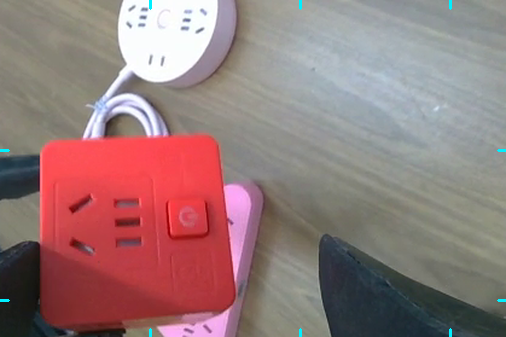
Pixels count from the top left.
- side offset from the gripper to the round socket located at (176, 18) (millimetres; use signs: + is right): -9
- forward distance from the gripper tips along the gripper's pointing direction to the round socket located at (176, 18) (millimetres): 255
